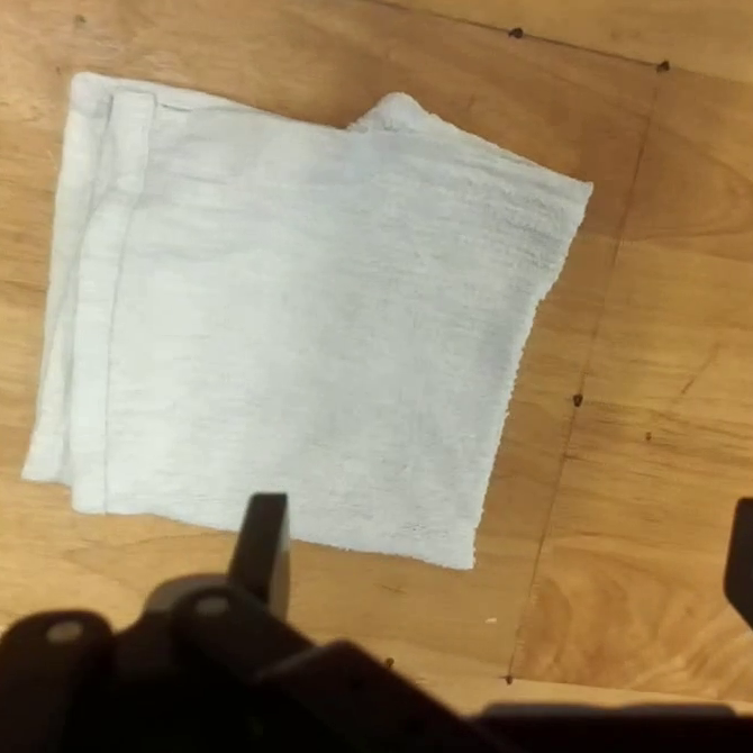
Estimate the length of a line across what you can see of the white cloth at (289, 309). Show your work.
Real size: about 21.3 cm
Opposite edges: (50, 274), (522, 345)
Size in the image = sqrt((522 - 50)^2 + (345 - 274)^2) = 477 px
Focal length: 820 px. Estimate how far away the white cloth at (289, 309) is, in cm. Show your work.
Distance from the camera = focal length * real size / size in the image = 820 * 21.3 / 477 = 36.6 cm
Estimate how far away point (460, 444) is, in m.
0.39
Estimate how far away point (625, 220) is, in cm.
38.3
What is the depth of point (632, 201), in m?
0.38
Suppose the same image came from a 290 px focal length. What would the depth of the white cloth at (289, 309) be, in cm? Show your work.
Distance from the camera = focal length * real size / size in the image = 290 * 21.3 / 477 = 12.9 cm
